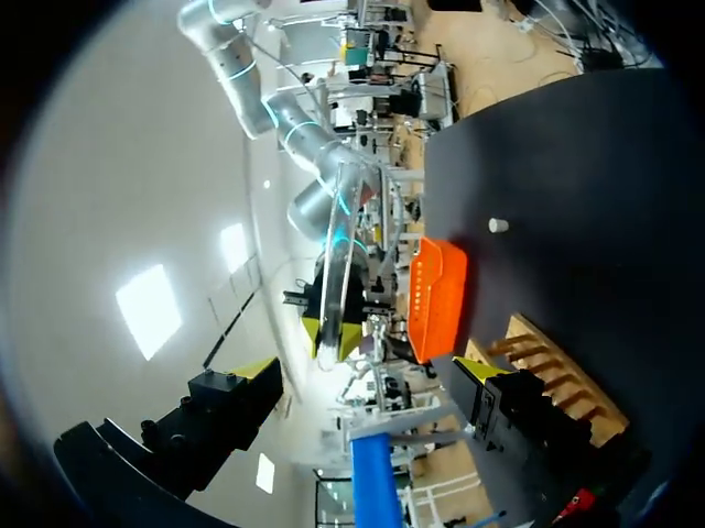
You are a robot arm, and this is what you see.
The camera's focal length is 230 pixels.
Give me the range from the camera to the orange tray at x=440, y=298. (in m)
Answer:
0.47
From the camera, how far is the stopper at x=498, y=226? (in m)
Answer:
0.31
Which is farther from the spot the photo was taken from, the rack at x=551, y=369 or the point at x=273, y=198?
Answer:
point at x=273, y=198
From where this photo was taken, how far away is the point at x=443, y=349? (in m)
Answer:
0.53
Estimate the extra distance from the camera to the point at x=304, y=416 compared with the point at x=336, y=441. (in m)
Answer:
0.70
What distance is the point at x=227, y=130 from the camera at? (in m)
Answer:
2.40
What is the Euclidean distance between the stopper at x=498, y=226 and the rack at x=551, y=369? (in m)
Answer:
0.22
